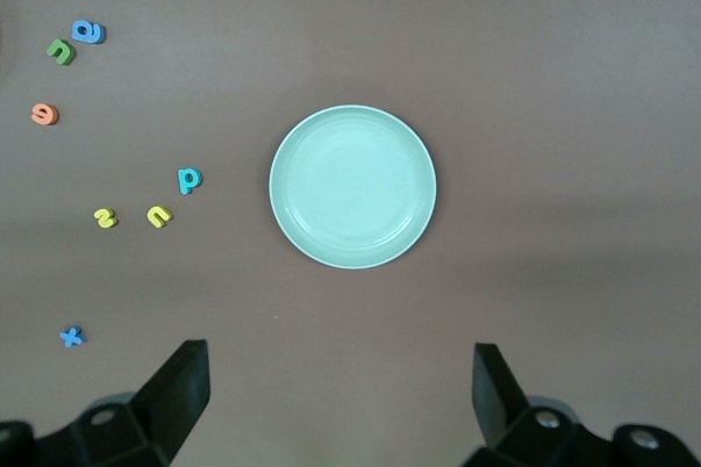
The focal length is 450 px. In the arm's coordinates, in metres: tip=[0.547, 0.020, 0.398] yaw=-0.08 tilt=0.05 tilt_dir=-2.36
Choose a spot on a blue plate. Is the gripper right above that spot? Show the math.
Blue plate: pixel (352, 181)
Where the gripper would land: (373, 189)
Error right in the image ≈ -0.026 m
Error up in the image ≈ 0.010 m
Image right, in the arm's axes = (cos(yaw), sin(yaw)) = (cos(-0.08), sin(-0.08)) = (0.997, -0.080)
Image up, in the arm's axes = (-sin(yaw), cos(yaw)) = (0.080, 0.997)
Move = error right · image right + error up · image up = -0.026 · (0.997, -0.080) + 0.010 · (0.080, 0.997) = (-0.025, 0.012) m
New position = tip + move = (0.547, 0.020) + (-0.025, 0.012) = (0.522, 0.032) m
Length of the move = √((-0.025)² + 0.012²) = 0.028 m
Lined up (within 0.02 m)? 0.028 ≥ 0.02, so no
